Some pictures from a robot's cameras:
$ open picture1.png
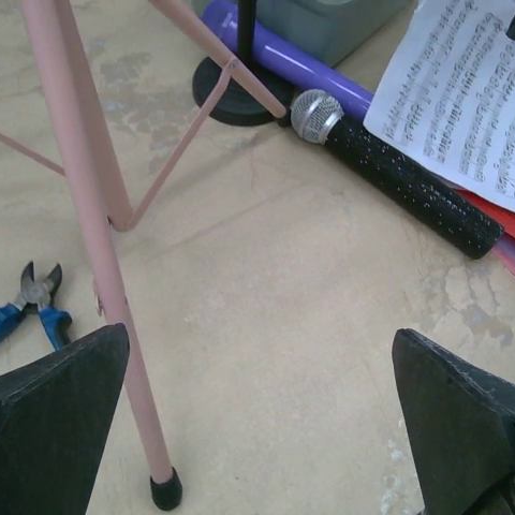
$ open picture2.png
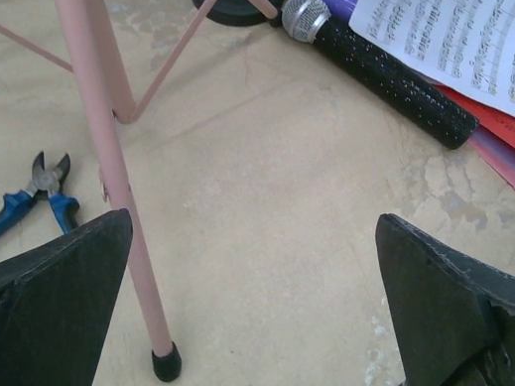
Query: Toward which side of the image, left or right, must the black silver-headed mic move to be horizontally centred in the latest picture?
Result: Left
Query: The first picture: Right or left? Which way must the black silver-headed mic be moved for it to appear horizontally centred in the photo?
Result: Left
